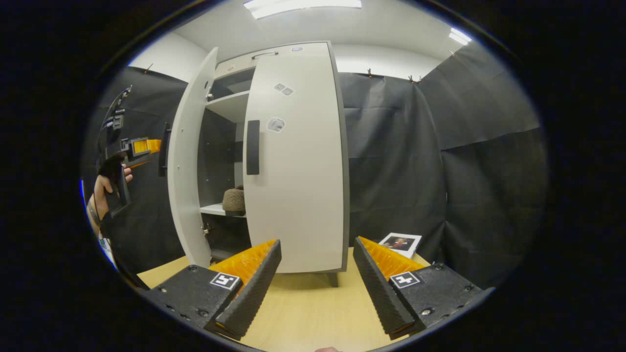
Query: Distance of the shoe cabinet located at (230, 105) from the lens?
Result: 48.5 cm
Query: Distance of the point at (293, 238) from the lens?
Result: 37.2 cm
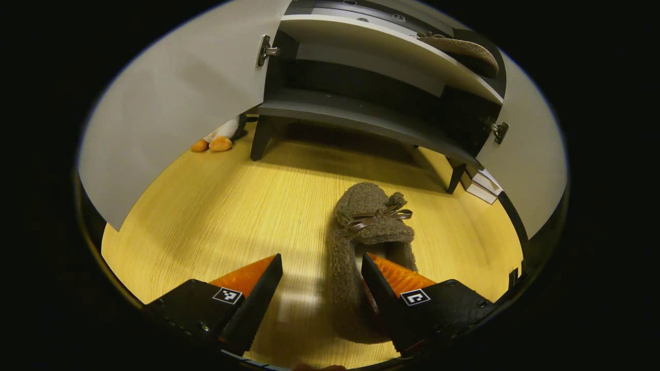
Query: Distance of the point at (276, 209) from the lens?
Result: 19.7 cm
Query: Distance of the light wooden floor located at (216, 216) from the lens?
Result: 17.0 cm
